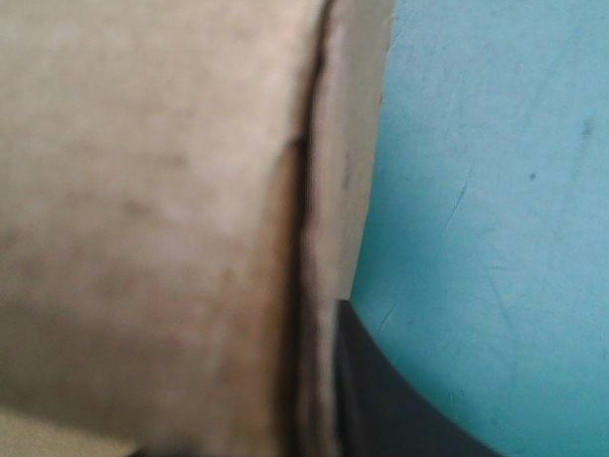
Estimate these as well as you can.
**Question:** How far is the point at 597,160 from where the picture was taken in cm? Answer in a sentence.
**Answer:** Judging by eye, the point at 597,160 is 26.0 centimetres from the camera.

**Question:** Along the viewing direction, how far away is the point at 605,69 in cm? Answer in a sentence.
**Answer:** From the lens, the point at 605,69 is about 25.6 centimetres away.

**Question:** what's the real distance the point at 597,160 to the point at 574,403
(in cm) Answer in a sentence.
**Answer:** The straight-line distance between the point at 597,160 and the point at 574,403 is 13.2 centimetres.

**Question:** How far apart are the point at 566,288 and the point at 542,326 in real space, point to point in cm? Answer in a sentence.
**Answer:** The direct distance between the point at 566,288 and the point at 542,326 works out to 2.4 centimetres.

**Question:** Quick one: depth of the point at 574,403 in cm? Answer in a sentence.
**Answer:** Judging by eye, the point at 574,403 is 27.3 centimetres from the camera.

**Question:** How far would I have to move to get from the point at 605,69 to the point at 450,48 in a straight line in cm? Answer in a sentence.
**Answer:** Between the point at 605,69 and the point at 450,48, the distance is 8.0 centimetres.

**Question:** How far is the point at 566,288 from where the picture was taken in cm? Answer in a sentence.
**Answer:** The image puts the point at 566,288 at a depth of 26.8 centimetres.

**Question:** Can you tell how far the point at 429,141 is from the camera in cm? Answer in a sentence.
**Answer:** From the lens, the point at 429,141 is about 27.3 centimetres away.

